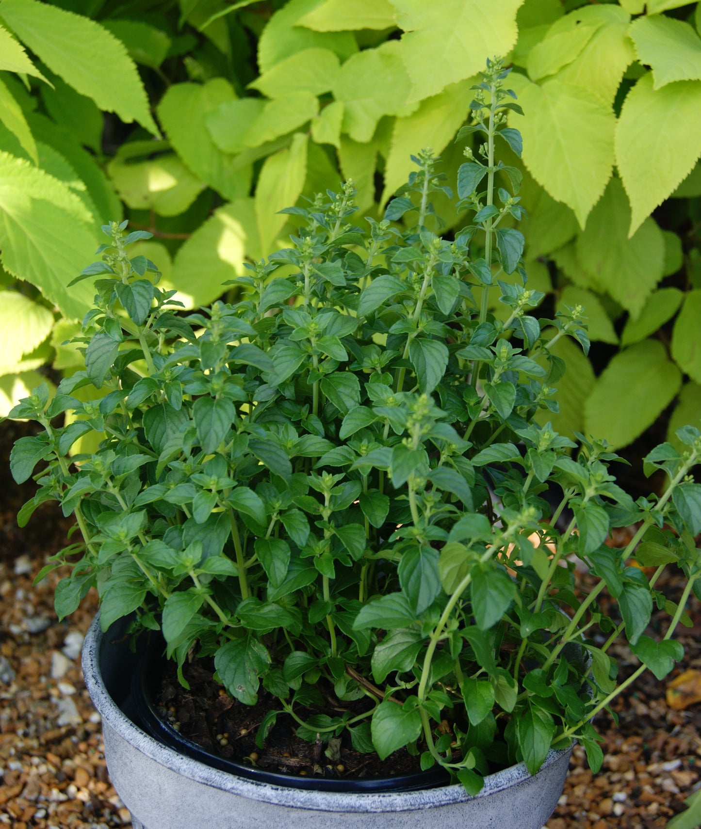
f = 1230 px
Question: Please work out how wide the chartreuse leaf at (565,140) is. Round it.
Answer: 3 inches

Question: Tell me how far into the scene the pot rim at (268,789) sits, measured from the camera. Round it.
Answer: 24 inches

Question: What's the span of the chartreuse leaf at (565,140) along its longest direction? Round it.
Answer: 4 inches

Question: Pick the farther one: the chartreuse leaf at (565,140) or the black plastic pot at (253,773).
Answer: the chartreuse leaf

